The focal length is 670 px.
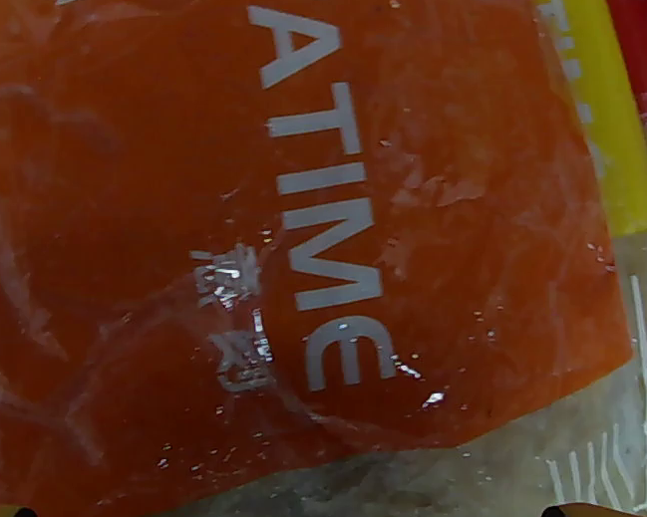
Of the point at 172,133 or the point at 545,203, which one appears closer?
the point at 172,133

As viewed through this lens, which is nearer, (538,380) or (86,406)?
(86,406)

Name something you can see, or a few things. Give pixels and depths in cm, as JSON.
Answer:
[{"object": "long yellow spaghetti pack", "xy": [565, 1], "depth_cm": 16.1}]

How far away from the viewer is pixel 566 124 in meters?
0.139

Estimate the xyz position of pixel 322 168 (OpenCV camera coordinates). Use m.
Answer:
(0.000, -0.015, 0.115)

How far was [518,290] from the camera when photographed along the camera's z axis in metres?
0.129

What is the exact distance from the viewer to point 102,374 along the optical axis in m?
0.109

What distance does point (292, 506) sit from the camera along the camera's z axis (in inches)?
4.95

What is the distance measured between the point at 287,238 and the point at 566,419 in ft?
0.290

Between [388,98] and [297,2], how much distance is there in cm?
2.4

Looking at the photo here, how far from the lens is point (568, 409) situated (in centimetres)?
15.4

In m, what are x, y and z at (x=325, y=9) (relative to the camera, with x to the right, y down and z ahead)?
(0.001, -0.045, 0.116)

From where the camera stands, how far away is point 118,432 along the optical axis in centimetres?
11.0

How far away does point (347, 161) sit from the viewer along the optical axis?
11.7cm

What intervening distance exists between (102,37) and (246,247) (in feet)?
0.152

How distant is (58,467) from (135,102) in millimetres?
66

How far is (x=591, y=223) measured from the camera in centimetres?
14.1

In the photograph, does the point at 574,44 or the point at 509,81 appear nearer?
the point at 509,81
